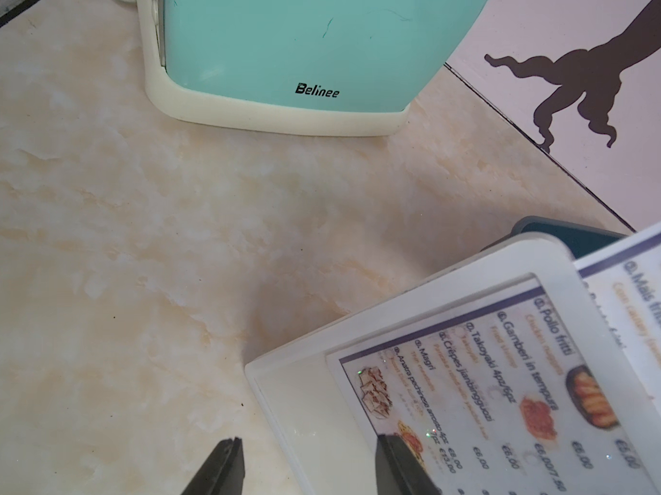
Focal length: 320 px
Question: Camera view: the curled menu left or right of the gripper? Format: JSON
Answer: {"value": "right"}

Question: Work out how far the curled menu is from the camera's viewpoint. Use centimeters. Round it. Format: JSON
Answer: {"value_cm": 13}

